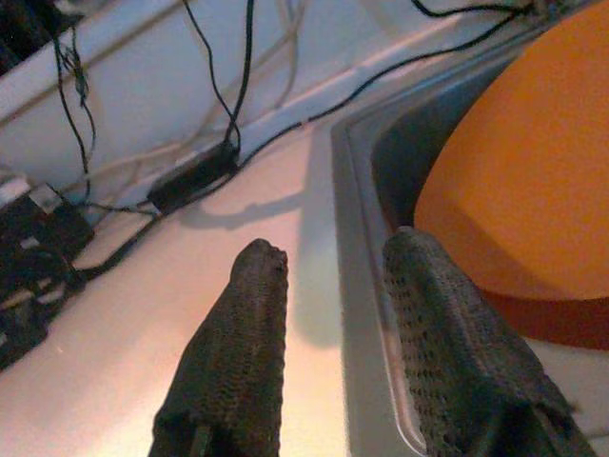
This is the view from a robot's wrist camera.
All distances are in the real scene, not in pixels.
range the spot at pixel (x=231, y=165) to the spot at pixel (x=230, y=361) = 47.5 centimetres
camera depth of the spot at pixel (x=319, y=347) = 20.2 centimetres
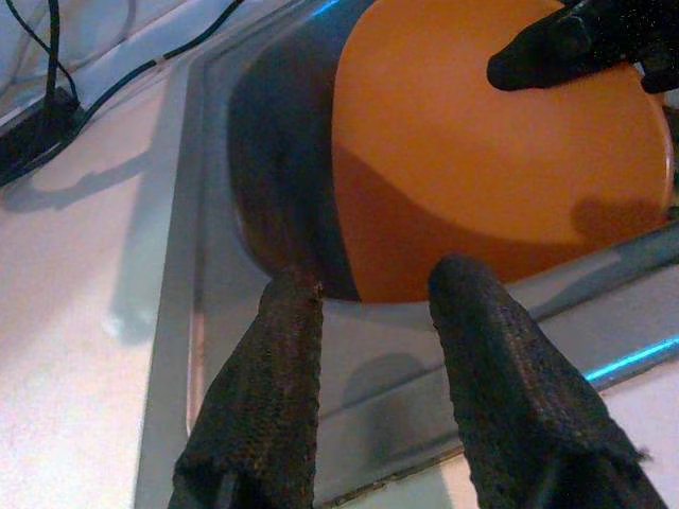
range the spot at pixel (x=401, y=475) to the spot at pixel (x=267, y=67) = 36.0 centimetres
camera depth of the spot at pixel (x=234, y=358) = 7.0 centimetres
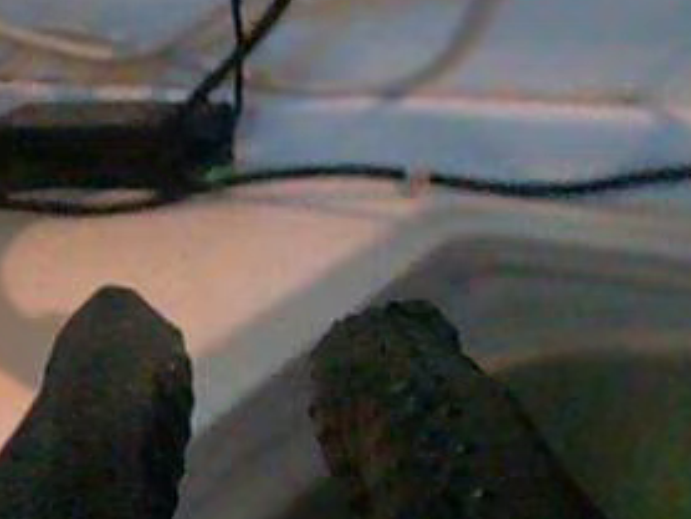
range the spot at pixel (x=674, y=75) to the spot at pixel (x=543, y=60) = 5.0 centimetres
camera depth of the spot at pixel (x=674, y=75) = 40.3 centimetres
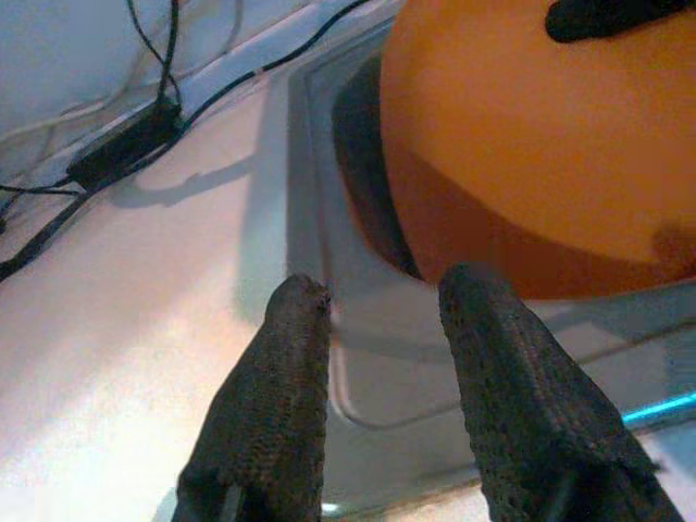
range the spot at pixel (x=566, y=450) to the spot at pixel (x=107, y=138) = 54.5 centimetres
camera depth of the spot at pixel (x=107, y=138) = 48.1 centimetres
